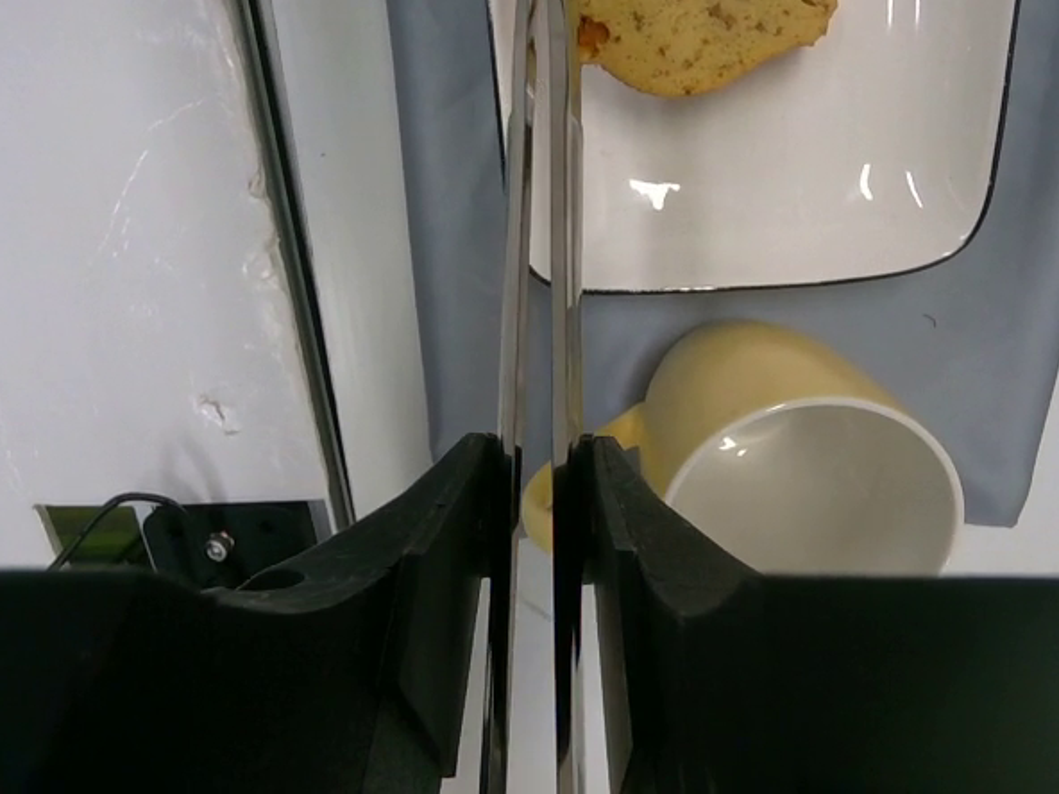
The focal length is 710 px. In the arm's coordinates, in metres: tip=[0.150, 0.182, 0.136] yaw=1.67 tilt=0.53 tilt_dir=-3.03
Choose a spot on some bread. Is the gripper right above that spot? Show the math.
Bread: pixel (703, 9)
Going straight down, the gripper lands at: (555, 312)
Offset right in the picture ~ 0.043 m
Offset up in the picture ~ 0.094 m
Picture right, in the arm's axes = (cos(yaw), sin(yaw)) = (cos(1.67), sin(1.67)) = (-0.099, 0.995)
Picture up, in the arm's axes = (-sin(yaw), cos(yaw)) = (-0.995, -0.099)
Move = offset right * picture right + offset up * picture up = 0.043 * (-0.099, 0.995) + 0.094 * (-0.995, -0.099) = (-0.098, 0.033) m
Target = tip + move = (0.150, 0.182) + (-0.098, 0.033) = (0.052, 0.215) m
Distance to move = sqrt((-0.098)**2 + 0.033**2) = 0.103 m
Lined up (within 0.02 m)? 0.103 >= 0.02, so no
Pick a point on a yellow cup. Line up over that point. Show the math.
Yellow cup: pixel (802, 455)
Going straight down, the gripper lands at: (555, 312)
Offset right in the picture ~ 0.082 m
Offset up in the picture ~ -0.041 m
Picture right, in the arm's axes = (cos(yaw), sin(yaw)) = (cos(1.67), sin(1.67)) = (-0.099, 0.995)
Picture up, in the arm's axes = (-sin(yaw), cos(yaw)) = (-0.995, -0.099)
Move = offset right * picture right + offset up * picture up = 0.082 * (-0.099, 0.995) + (-0.041) * (-0.995, -0.099) = (0.033, 0.086) m
Target = tip + move = (0.150, 0.182) + (0.033, 0.086) = (0.183, 0.268) m
Distance to move = sqrt(0.033**2 + 0.086**2) = 0.092 m
Lined up already (within 0.02 m)? 0.092 >= 0.02, so no
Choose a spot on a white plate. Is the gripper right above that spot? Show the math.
White plate: pixel (784, 186)
Going straight down, the gripper lands at: (555, 312)
Offset right in the picture ~ 0.076 m
Offset up in the picture ~ 0.044 m
Picture right, in the arm's axes = (cos(yaw), sin(yaw)) = (cos(1.67), sin(1.67)) = (-0.099, 0.995)
Picture up, in the arm's axes = (-sin(yaw), cos(yaw)) = (-0.995, -0.099)
Move = offset right * picture right + offset up * picture up = 0.076 * (-0.099, 0.995) + 0.044 * (-0.995, -0.099) = (-0.051, 0.071) m
Target = tip + move = (0.150, 0.182) + (-0.051, 0.071) = (0.099, 0.253) m
Distance to move = sqrt((-0.051)**2 + 0.071**2) = 0.087 m
Lined up (within 0.02 m)? 0.087 >= 0.02, so no
